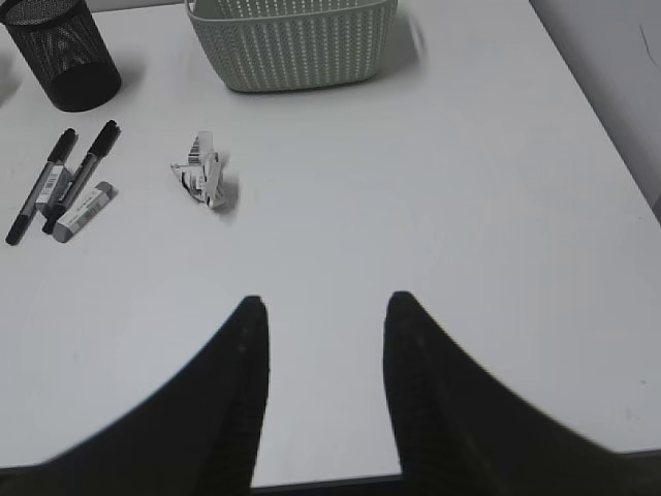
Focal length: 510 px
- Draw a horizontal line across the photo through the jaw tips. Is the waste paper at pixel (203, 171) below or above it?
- above
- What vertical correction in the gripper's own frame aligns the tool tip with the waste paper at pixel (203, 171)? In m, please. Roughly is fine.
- 0.06 m down
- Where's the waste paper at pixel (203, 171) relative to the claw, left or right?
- left
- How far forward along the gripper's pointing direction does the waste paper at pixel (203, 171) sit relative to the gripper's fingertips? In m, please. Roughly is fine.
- 0.31 m
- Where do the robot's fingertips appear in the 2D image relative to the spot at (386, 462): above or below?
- above
